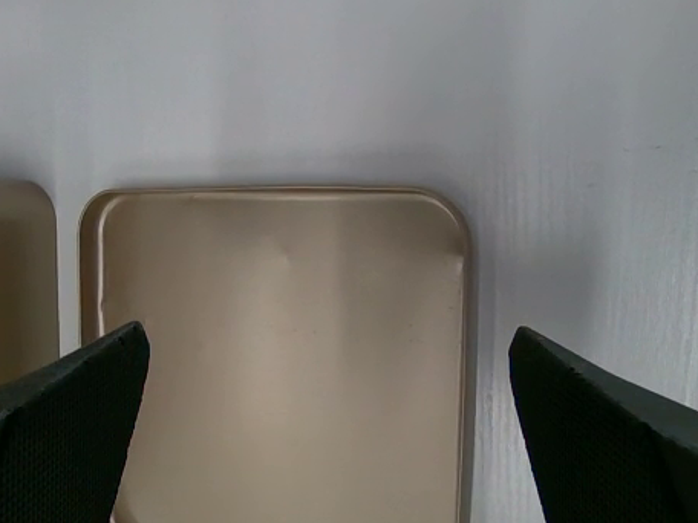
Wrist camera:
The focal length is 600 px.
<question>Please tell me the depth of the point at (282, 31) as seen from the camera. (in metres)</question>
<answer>Roughly 0.248 metres.</answer>
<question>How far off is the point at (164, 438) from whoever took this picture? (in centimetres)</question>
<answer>Somewhere near 28.7 centimetres.</answer>
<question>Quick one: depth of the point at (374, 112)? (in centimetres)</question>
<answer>Approximately 23.5 centimetres.</answer>
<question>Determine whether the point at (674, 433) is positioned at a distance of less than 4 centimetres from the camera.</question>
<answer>No.</answer>
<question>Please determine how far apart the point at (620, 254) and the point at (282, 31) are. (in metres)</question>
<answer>~0.158 metres</answer>
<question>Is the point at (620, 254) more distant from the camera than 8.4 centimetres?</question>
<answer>Yes.</answer>
